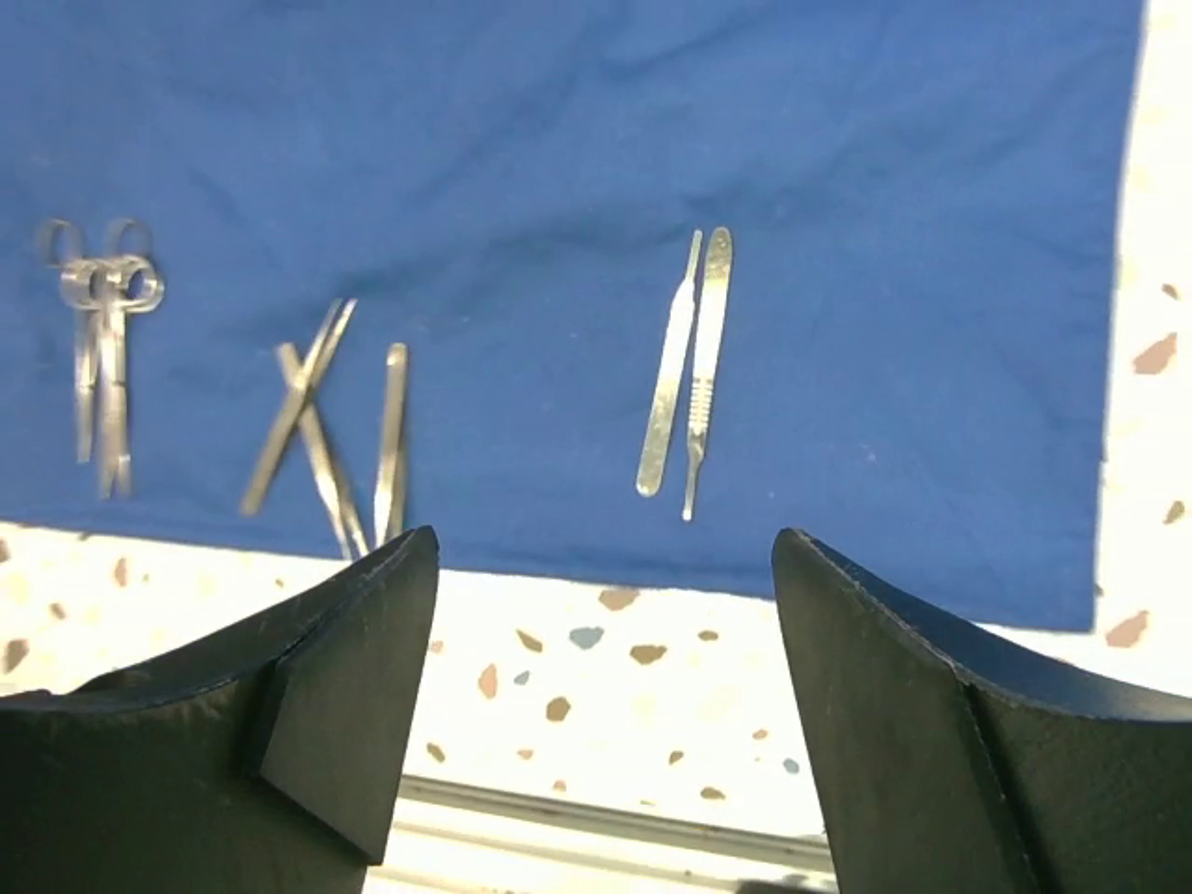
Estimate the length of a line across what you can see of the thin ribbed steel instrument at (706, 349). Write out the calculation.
Real span: about 13.5 cm
Edges: (685, 518), (722, 228)
Span in the image = sqrt((722 - 685)^2 + (518 - 228)^2) = 292 px
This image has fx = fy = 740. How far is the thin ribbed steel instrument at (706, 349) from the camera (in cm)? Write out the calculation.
Depth = focal length * real span / span in the image = 740 * 13.5 / 292 = 34.2 cm
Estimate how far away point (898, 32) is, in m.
0.309
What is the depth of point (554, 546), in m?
0.359
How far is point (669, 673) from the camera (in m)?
0.362
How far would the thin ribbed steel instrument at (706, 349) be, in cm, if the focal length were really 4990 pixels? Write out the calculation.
Depth = focal length * real span / span in the image = 4990 * 13.5 / 292 = 230.7 cm
